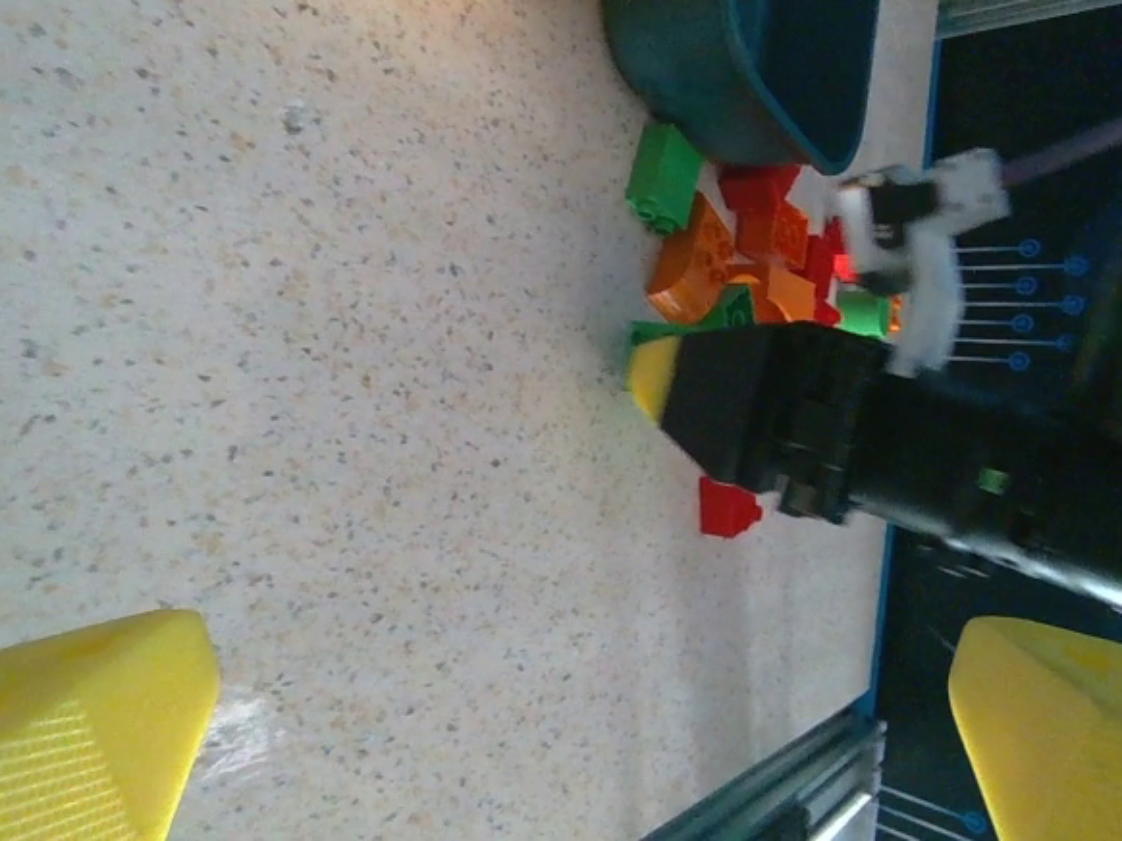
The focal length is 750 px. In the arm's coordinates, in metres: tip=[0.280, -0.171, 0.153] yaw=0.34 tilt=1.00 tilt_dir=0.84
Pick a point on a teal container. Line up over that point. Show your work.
Teal container: pixel (689, 64)
Where the gripper would land: (108, 498)
Error right in the picture ≈ 0.197 m
Error up in the picture ≈ 0.147 m
Picture right, in the arm's axes = (cos(yaw), sin(yaw)) = (cos(0.34), sin(0.34)) = (0.943, 0.333)
Picture up, in the arm's axes = (-sin(yaw), cos(yaw)) = (-0.333, 0.943)
Move = error right × picture right + error up × picture up = 0.197 × (0.943, 0.333) + 0.147 × (-0.333, 0.943) = (0.137, 0.204) m
New position = tip + move = (0.280, -0.171) + (0.137, 0.204) = (0.417, 0.033) m
Length of the move = √(0.137² + 0.204²) = 0.246 m
Lined up to begin with (within 0.02 m)? 0.246 ≥ 0.02, so no
